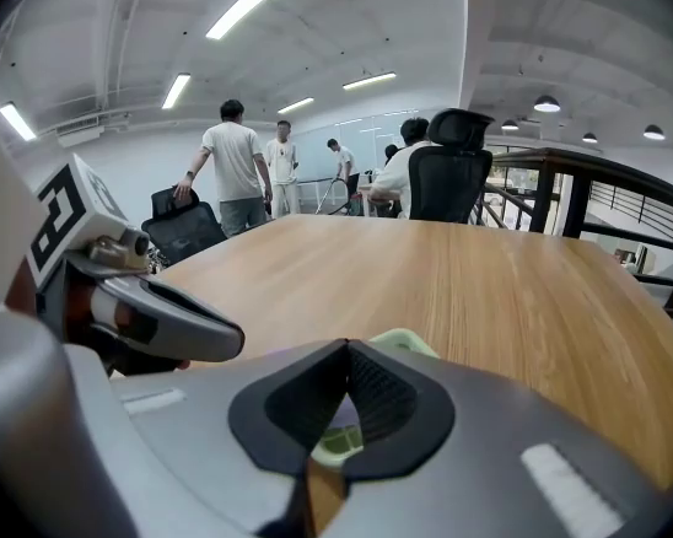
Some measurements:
1. What's the distance from my viewpoint to the surface at (281,345)? Reply in plain English.
Close to 21.7 cm.
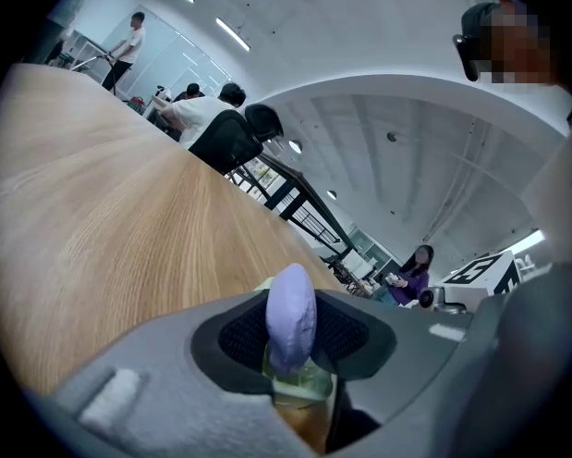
2. What's the distance from my viewpoint to the surface at (194,178)? Reply in plain English.
Close to 27.4 cm.
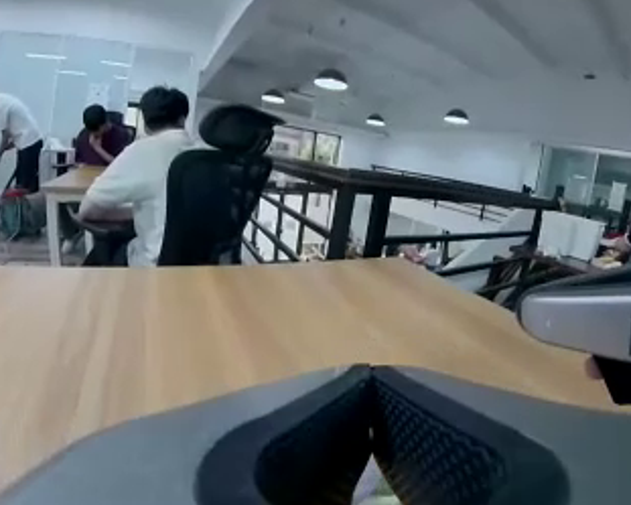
3. What's the distance from my viewpoint to the surface at (406,157)? Reply in plain English.
Close to 615.4 cm.
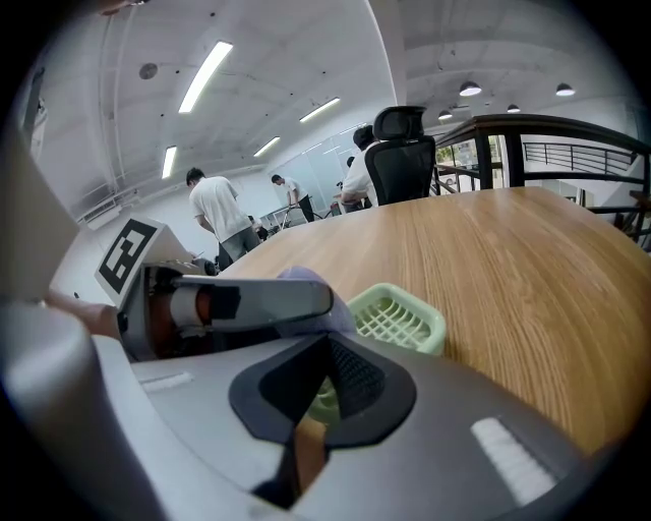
4. What's the distance from my viewpoint to the surface at (386,298)? Reply in plain English.
Close to 14.9 cm.
